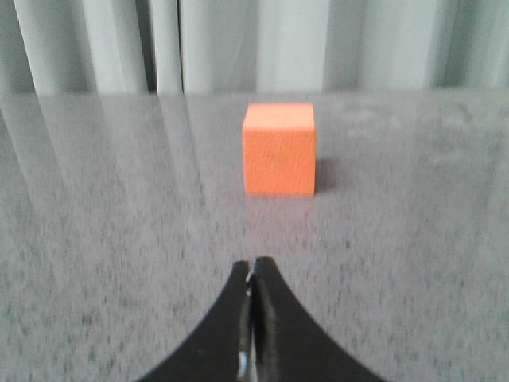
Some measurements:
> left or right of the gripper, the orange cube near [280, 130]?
Going by the photo, right.
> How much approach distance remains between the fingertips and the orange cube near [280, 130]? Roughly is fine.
20 centimetres forward.
